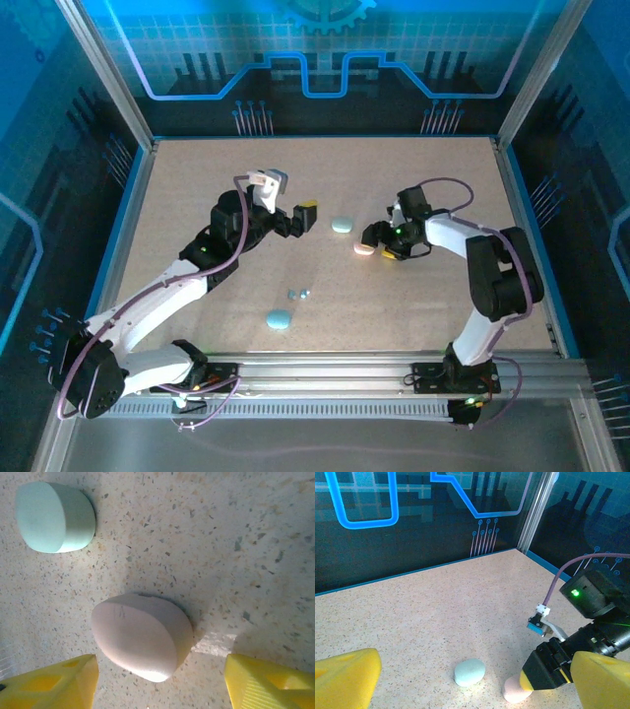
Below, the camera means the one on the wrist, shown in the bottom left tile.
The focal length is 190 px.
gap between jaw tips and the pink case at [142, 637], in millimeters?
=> 16 millimeters
